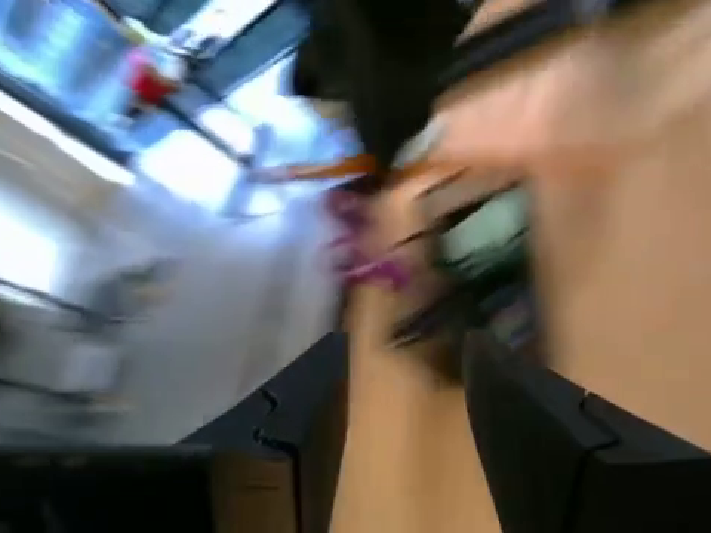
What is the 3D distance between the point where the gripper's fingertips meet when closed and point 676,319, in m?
0.322

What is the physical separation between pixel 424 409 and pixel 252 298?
6.825 ft

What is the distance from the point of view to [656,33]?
484 mm

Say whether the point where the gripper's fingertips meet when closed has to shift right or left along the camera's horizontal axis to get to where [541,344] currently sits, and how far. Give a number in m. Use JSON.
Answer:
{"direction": "right", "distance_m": 0.140}

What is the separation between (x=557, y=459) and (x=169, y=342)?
9.699 feet

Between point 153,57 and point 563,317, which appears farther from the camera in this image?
point 153,57

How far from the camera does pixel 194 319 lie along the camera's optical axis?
8.919 feet

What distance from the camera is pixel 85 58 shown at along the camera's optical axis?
11.740ft

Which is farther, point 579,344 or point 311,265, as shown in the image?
point 311,265

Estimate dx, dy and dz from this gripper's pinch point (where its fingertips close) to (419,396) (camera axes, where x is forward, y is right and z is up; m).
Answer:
(0.342, 0.049, -0.102)

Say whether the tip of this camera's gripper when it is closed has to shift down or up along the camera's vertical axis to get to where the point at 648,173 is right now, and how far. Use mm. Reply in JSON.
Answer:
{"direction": "up", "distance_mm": 101}

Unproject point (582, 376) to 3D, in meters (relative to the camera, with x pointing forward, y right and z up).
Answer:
(0.365, 0.175, -0.085)

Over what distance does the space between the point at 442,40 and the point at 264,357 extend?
6.711ft

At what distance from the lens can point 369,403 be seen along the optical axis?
0.487m

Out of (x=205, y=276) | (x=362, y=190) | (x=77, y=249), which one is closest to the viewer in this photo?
(x=362, y=190)

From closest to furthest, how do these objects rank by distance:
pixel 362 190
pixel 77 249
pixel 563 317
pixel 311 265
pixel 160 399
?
pixel 563 317 → pixel 362 190 → pixel 311 265 → pixel 160 399 → pixel 77 249

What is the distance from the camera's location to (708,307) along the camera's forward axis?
13.07 inches

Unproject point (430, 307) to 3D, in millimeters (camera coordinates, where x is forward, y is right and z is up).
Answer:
(374, 58, -32)

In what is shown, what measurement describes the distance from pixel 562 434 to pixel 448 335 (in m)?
0.315

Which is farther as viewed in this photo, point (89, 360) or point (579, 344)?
point (89, 360)

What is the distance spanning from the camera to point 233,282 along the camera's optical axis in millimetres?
2643

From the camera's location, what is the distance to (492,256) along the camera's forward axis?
0.447 metres

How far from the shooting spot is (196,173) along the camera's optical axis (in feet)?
12.814

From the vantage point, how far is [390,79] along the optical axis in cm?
18.8

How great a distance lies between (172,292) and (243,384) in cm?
123.3

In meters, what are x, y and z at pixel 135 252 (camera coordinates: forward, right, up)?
(3.886, -1.782, 0.112)

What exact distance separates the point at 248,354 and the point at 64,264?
2290mm
